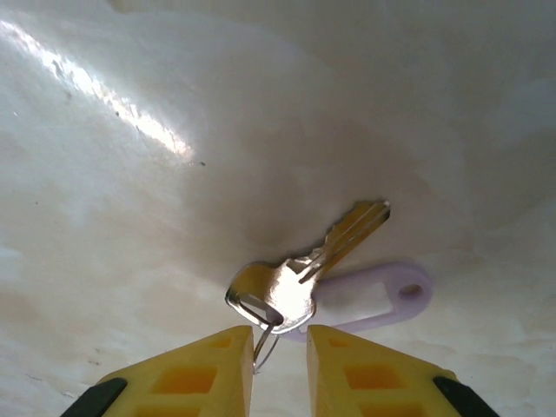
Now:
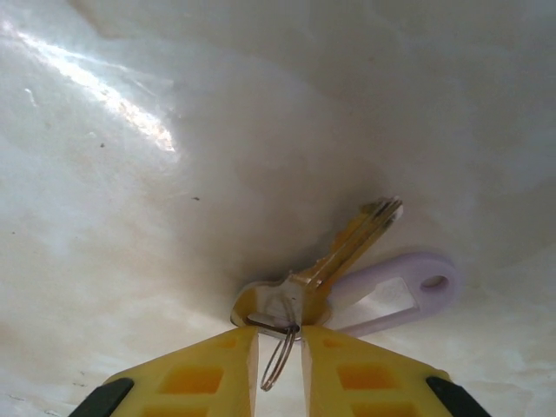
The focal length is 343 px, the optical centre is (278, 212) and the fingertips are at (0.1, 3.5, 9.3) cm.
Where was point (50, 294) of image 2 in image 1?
[68, 265]
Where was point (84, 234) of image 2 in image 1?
[100, 203]
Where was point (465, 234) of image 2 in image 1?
[455, 195]
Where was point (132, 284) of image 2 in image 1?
[144, 254]
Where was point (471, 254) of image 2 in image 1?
[462, 216]
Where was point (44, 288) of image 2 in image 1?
[63, 260]
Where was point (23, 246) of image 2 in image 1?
[44, 216]
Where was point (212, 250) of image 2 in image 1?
[218, 217]
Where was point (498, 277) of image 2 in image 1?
[491, 239]
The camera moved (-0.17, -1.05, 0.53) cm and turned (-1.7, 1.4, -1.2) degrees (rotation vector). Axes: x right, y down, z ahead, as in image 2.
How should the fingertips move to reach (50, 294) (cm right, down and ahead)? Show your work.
Same point in image 1: (68, 265)
Lens distortion: small
With the camera's turn undone = (68, 265) rotated by (1.7, -1.4, 1.2) degrees = (56, 251)
Parallax in y = 251 − 294 = -43 px
Pixels from centre = 251 − 212 = 39 px
Depth = (focal length × move down − pixels from centre × move ahead) ÷ parallax = (343 × (-1.05) − 39 × 0.53) ÷ (-43) = (-360.15 − 20.67) ÷ (-43) = -380.82 ÷ (-43) = 8.9 cm
Right of the camera = (x − centre x) × depth ÷ focal length = (50 − 278) × 8.9 ÷ 343 = -5.9 cm
Down from the camera = (y − centre y) × depth ÷ focal length = (294 − 212) × 8.9 ÷ 343 = 2.1 cm
Offset = (right, down, depth) − fingertips = (-5.9, 2.1, 8.9) − (0.1, 3.5, 9.3) = (-6.0, -1.4, -0.4) cm
Would the fingertips close on that exact spot? no
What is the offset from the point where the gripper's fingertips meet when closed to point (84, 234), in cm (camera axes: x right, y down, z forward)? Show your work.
Same point in image 1: (100, 203)
Lens distortion: small
With the camera's turn undone = (100, 203) rotated by (1.7, -1.4, 1.2) degrees = (89, 189)
Parallax in y = 189 − 234 = -45 px
Pixels from centre = 189 − 212 = -23 px
Depth = (focal length × move down − pixels from centre × move ahead) ÷ parallax = (343 × (-1.05) − (-23) × 0.53) ÷ (-45) = (-360.15 − (-12.19)) ÷ (-45) = -347.96 ÷ (-45) = 7.7 cm
Right of the camera = (x − centre x) × depth ÷ focal length = (84 − 278) × 7.7 ÷ 343 = -4.4 cm
Down from the camera = (y − centre y) × depth ÷ focal length = (234 − 212) × 7.7 ÷ 343 = 0.5 cm
Offset = (right, down, depth) − fingertips = (-4.4, 0.5, 7.7) − (0.1, 3.5, 9.3) = (-4.5, -3.0, -1.6) cm
Would the fingertips close on that exact spot? no
